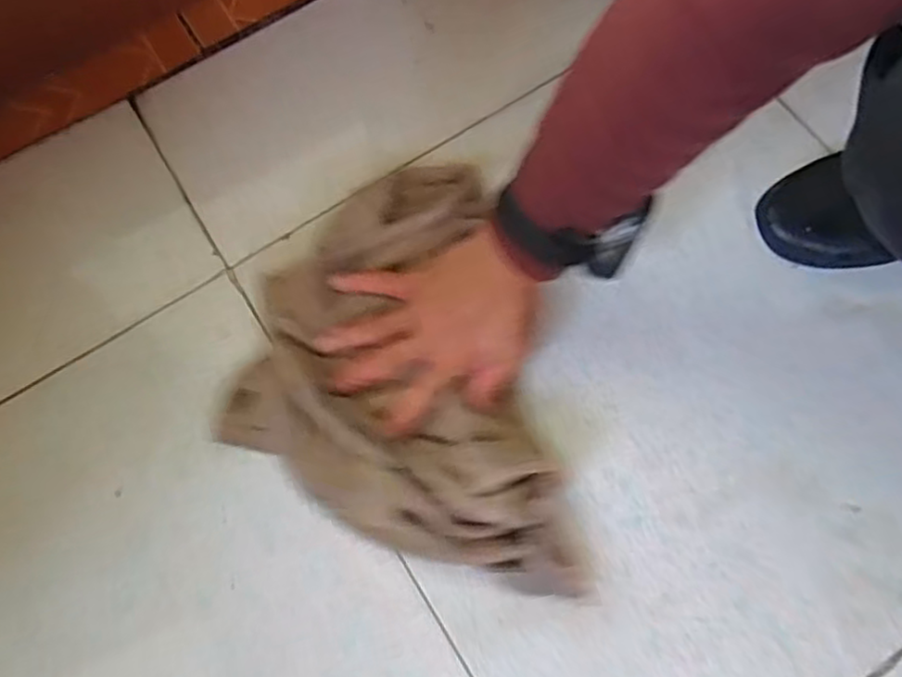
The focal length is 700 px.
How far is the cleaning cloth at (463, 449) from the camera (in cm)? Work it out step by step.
Edge pixels: (444, 162), (444, 564)
Actual size ≈ 30.3 cm
Size in pixels = 564 − 162 = 402 px
Distance from the camera = focal length × actual size ÷ size in pixels = 700 × 30.3 ÷ 402 = 52.8 cm
